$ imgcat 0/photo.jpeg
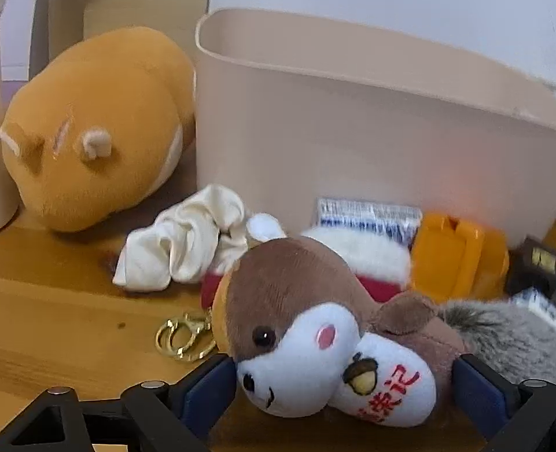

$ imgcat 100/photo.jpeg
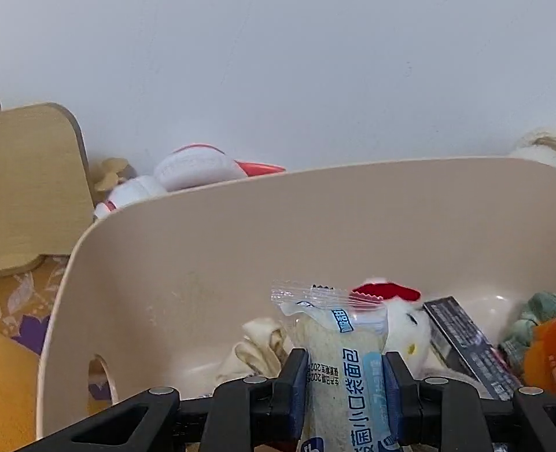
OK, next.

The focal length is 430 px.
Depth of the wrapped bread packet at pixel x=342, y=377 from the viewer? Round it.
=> about 5 inches
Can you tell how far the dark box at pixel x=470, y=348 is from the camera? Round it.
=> about 9 inches
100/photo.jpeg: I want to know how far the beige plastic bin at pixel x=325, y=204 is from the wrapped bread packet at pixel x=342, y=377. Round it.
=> about 5 inches
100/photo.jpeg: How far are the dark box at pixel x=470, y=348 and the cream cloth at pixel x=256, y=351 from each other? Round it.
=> about 5 inches
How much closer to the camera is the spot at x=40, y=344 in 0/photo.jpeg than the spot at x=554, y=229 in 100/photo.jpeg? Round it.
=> 2 inches
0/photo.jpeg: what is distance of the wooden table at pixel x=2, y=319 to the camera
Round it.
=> about 8 inches
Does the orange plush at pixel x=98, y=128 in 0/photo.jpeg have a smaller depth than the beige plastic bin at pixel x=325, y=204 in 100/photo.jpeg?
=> yes
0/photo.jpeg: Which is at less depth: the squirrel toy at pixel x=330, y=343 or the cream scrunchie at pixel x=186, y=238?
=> the squirrel toy
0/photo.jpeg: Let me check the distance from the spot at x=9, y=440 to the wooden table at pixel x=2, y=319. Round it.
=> about 6 inches
